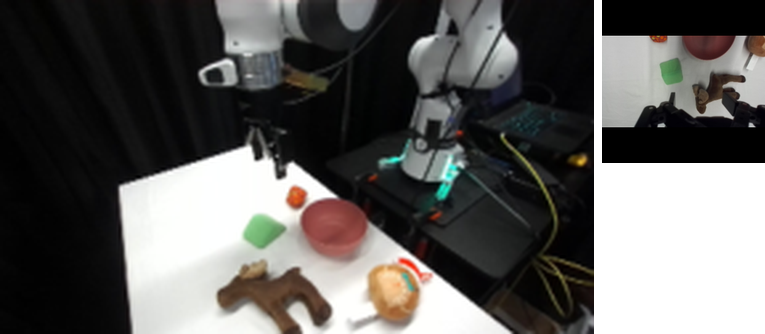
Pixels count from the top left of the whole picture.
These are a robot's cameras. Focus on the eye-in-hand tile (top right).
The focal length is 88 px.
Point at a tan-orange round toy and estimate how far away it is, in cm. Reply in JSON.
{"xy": [758, 43], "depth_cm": 29.1}
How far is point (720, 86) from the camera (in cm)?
35.4
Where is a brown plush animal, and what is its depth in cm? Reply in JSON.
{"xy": [716, 89], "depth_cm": 35.9}
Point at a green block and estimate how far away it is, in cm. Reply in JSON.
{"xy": [671, 71], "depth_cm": 34.2}
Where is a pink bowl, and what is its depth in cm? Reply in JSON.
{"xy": [708, 47], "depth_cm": 35.1}
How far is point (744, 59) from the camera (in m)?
0.37
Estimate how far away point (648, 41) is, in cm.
34.8
